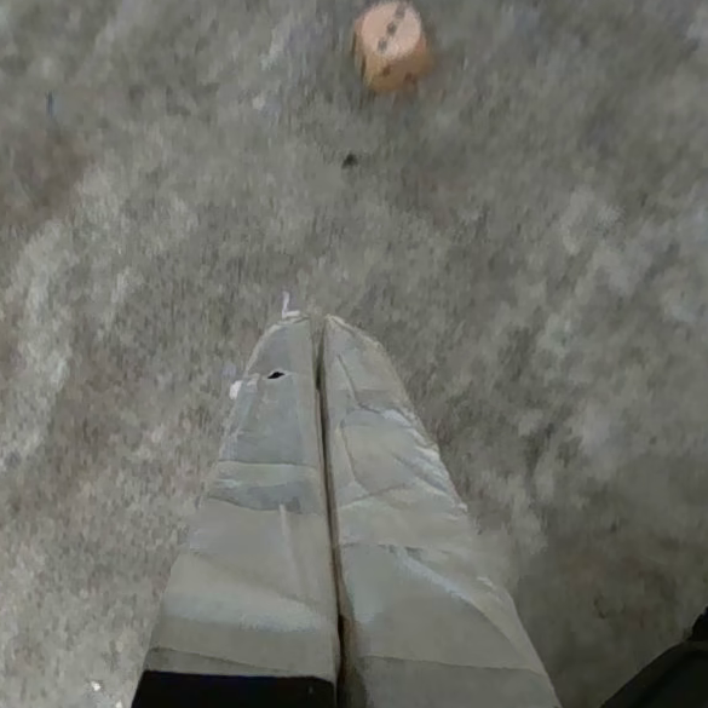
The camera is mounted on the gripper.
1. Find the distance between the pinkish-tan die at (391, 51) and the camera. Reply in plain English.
Somewhere near 23.6 in.
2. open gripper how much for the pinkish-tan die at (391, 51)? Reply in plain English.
Approximately 2.2 in.
